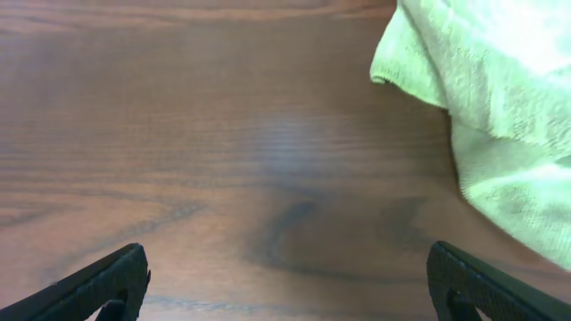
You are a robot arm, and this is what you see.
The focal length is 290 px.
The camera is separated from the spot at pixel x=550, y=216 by 18 cm.
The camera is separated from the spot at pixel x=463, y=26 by 18 cm.
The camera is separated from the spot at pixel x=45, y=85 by 25 cm.
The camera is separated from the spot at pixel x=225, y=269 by 19 cm.
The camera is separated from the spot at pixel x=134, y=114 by 24 cm.
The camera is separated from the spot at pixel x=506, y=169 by 18 cm.
